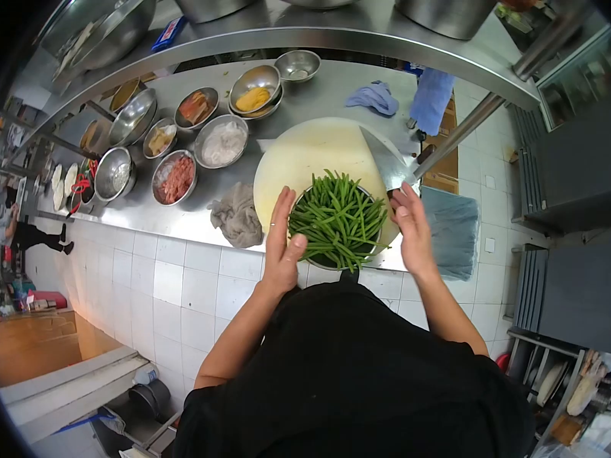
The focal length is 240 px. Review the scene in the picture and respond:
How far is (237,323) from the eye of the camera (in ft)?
1.230

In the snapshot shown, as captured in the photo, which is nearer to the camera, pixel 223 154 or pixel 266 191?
pixel 266 191

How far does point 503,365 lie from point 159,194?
2.146 metres

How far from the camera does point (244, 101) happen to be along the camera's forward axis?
60.1 cm

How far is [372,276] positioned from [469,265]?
712mm

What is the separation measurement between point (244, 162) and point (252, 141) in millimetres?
71

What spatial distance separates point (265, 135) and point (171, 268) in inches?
47.45

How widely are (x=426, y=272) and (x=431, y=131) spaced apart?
16.04 inches

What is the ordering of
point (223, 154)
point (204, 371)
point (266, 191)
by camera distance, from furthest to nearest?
point (223, 154) > point (266, 191) > point (204, 371)

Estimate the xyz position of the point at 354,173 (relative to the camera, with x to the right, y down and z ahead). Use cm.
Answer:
(11.0, -12.8, 51.6)

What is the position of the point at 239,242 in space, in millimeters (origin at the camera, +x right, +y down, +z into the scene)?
(-173, 35, 600)

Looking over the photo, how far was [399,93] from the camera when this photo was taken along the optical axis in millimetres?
624

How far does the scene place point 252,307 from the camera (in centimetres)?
37.6

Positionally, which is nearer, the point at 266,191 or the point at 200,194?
the point at 266,191

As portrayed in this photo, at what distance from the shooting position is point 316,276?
1.382 metres

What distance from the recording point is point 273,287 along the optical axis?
367 millimetres

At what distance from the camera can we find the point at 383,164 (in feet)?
1.664

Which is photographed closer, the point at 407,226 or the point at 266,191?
the point at 407,226

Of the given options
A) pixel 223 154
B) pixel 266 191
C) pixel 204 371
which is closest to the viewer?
pixel 204 371

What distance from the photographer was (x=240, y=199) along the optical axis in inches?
24.68

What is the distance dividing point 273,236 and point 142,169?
716mm

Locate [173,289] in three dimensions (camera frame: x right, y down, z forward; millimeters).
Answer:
(-910, 395, 1382)

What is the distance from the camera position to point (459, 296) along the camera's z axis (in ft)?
4.144
